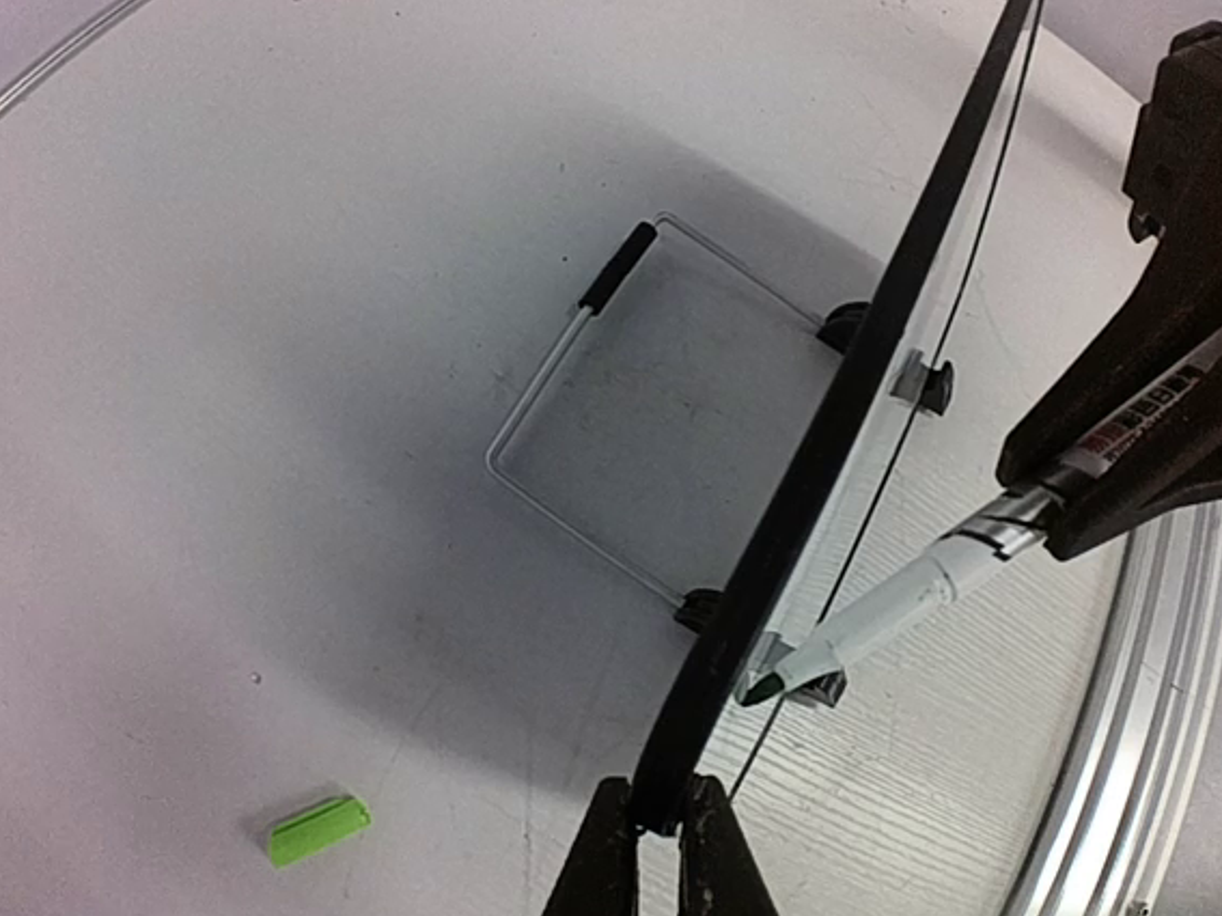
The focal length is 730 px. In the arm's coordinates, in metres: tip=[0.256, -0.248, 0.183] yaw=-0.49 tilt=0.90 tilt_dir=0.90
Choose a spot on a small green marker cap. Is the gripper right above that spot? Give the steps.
Small green marker cap: pixel (309, 830)
Going straight down, the gripper lands at: (559, 763)
Offset right in the picture ≈ -0.095 m
Offset up in the picture ≈ -0.035 m
Picture right, in the arm's axes = (cos(yaw), sin(yaw)) = (cos(-0.49), sin(-0.49)) = (0.882, -0.471)
Picture up, in the arm's axes = (-sin(yaw), cos(yaw)) = (0.471, 0.882)
Move = offset right × picture right + offset up × picture up = -0.095 × (0.882, -0.471) + (-0.035) × (0.471, 0.882) = (-0.100, 0.014) m
Goal = tip + move = (0.256, -0.248) + (-0.100, 0.014) = (0.156, -0.234) m
Distance to move = √((-0.100)² + 0.014²) = 0.101 m
Lined up (within 0.02 m)? 0.101 ≥ 0.02, so no
